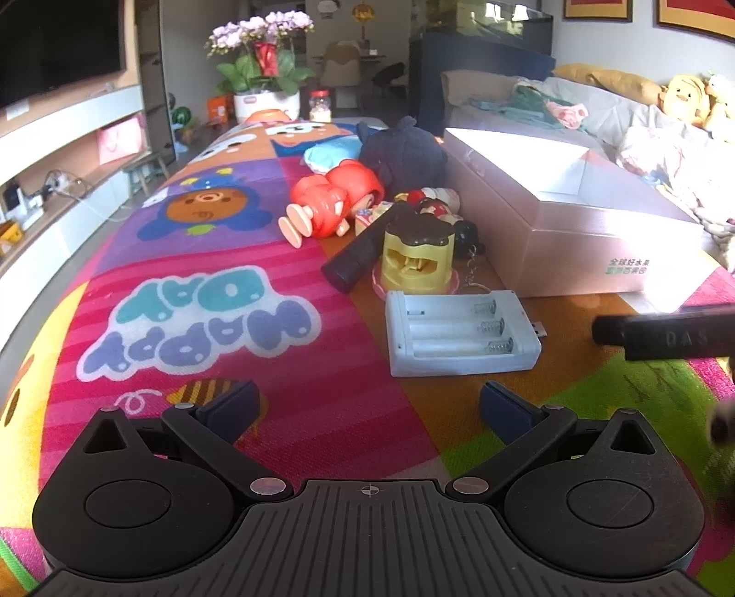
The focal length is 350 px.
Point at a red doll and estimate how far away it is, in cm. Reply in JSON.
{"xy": [322, 202], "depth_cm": 23.7}
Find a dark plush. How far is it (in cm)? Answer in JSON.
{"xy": [407, 158], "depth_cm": 27.0}
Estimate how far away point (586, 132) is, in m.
1.32
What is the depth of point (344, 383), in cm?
16.0
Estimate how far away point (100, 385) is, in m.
0.14
